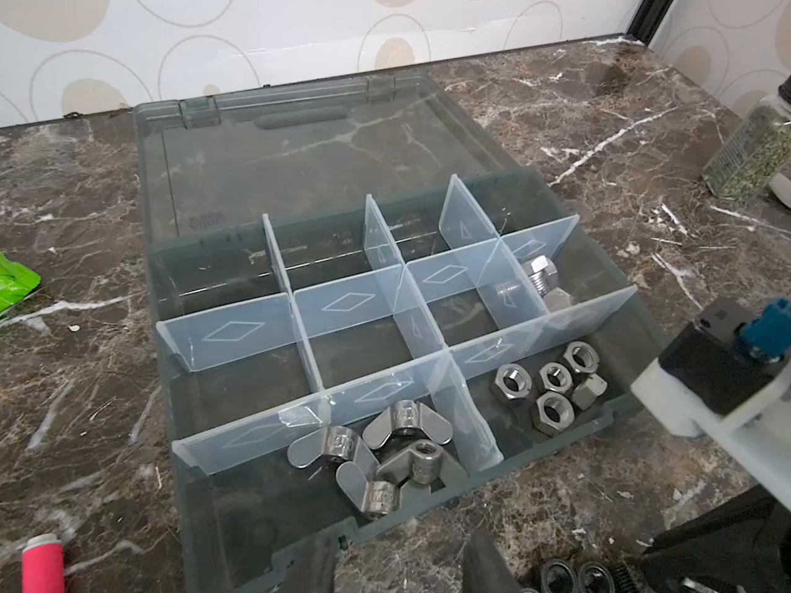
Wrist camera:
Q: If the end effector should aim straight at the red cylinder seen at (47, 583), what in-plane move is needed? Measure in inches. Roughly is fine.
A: 7 to the left; 4 down
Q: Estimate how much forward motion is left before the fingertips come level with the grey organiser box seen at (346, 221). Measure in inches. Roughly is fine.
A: 10
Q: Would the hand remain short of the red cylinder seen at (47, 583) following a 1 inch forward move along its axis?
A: Yes
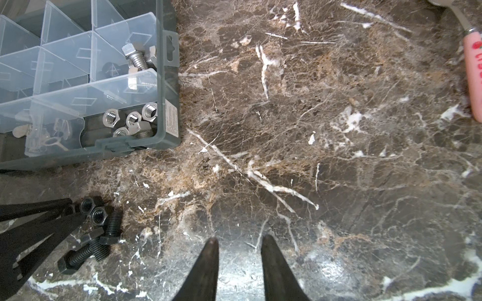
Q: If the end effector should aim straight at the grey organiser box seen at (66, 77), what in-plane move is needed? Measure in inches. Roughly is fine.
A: 9 to the left; 3 up
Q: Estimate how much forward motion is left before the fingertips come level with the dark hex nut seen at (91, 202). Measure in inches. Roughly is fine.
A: 4
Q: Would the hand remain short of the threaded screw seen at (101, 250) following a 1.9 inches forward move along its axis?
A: Yes
